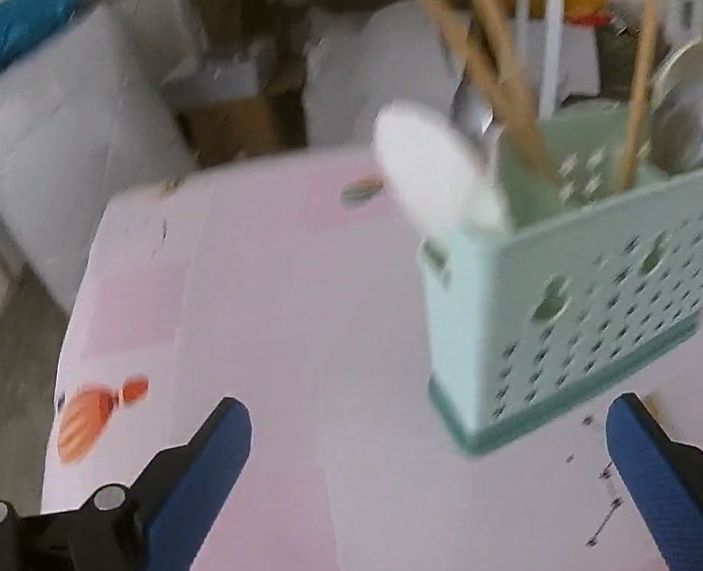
depth order the spot at <425, 155> vs the mint utensil basket at <586, 286> - farther = The mint utensil basket at <586, 286>
the white spoon at <436, 172> depth (from camera) = 135 millimetres
the pink table at <290, 324> depth (from camera) = 314 millimetres
larger camera distance the spot at <443, 81> or the spot at <37, 234> = The spot at <443, 81>
the spot at <329, 556> vs the spot at <237, 367> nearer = The spot at <329, 556>
